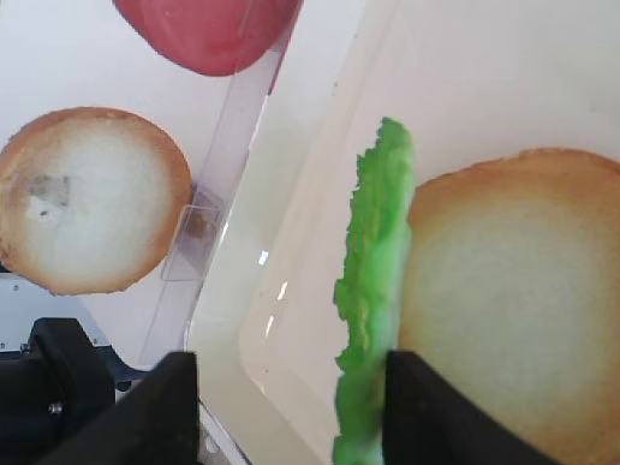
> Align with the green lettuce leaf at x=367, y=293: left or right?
Right.
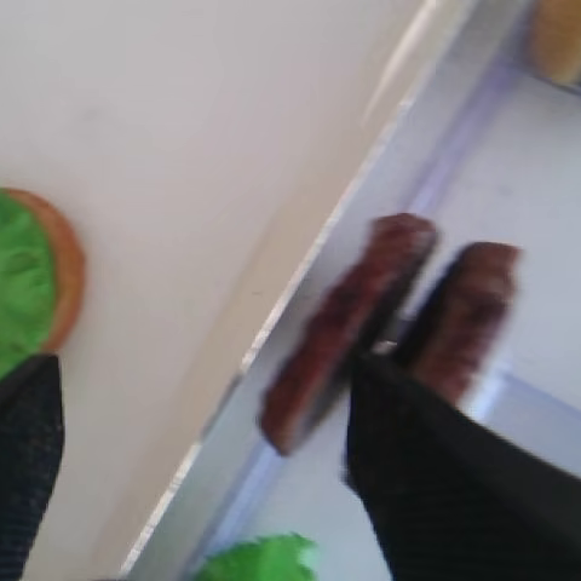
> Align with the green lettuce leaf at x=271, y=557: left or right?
Right.
